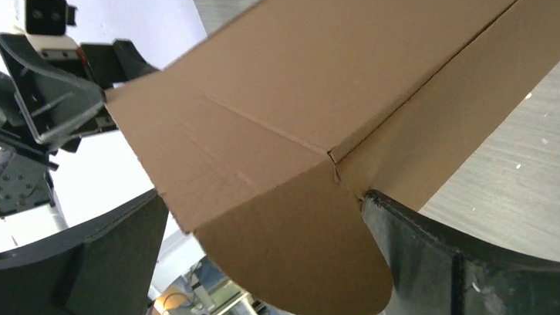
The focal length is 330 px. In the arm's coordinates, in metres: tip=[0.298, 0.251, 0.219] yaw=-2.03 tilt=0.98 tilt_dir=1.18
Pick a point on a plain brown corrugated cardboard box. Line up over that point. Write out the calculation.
Plain brown corrugated cardboard box: pixel (339, 98)
Spot straight below the gripper: (520, 40)
Error right in the image ≈ -0.008 m
Error up in the image ≈ 0.027 m (measured parallel to the ground, though from here the point appears below the landing spot)
Image right, in the arm's axes = (cos(yaw), sin(yaw)) = (cos(-2.03), sin(-2.03)) = (-0.443, -0.896)
Image up, in the arm's axes = (-sin(yaw), cos(yaw)) = (0.896, -0.443)
Move = error right * image right + error up * image up = -0.008 * (-0.443, -0.896) + 0.027 * (0.896, -0.443) = (0.028, -0.005) m
New position = tip + move = (0.298, 0.251) + (0.028, -0.005) = (0.326, 0.246) m
Length of the move = sqrt(0.028^2 + (-0.005)^2) = 0.028 m
Lined up before the move (within 0.02 m)? 0.028 >= 0.02, so no
